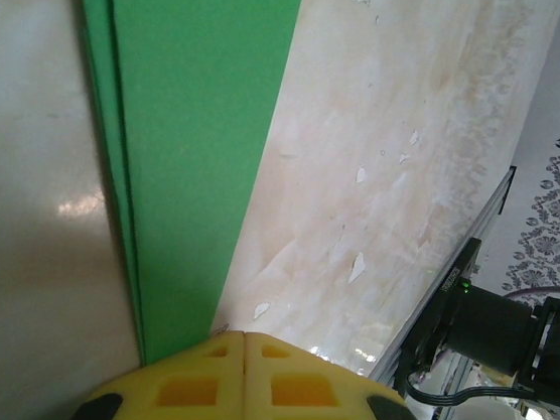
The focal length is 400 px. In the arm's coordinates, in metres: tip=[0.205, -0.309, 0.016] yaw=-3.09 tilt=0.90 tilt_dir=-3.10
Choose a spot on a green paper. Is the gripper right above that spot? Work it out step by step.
Green paper: pixel (204, 29)
Where the gripper would land: (230, 345)
Error right in the image ≈ -0.007 m
Error up in the image ≈ 0.070 m
Image right, in the arm's axes = (cos(yaw), sin(yaw)) = (cos(-3.09), sin(-3.09)) = (-0.999, -0.052)
Image up, in the arm's axes = (-sin(yaw), cos(yaw)) = (0.052, -0.999)
Move = error right × image right + error up × image up = -0.007 × (-0.999, -0.052) + 0.070 × (0.052, -0.999) = (0.011, -0.070) m
Goal = tip + move = (0.205, -0.309) + (0.011, -0.070) = (0.216, -0.379) m
Length of the move = √(0.011² + (-0.070)²) = 0.071 m
Lined up (within 0.02 m)? 0.071 ≥ 0.02, so no
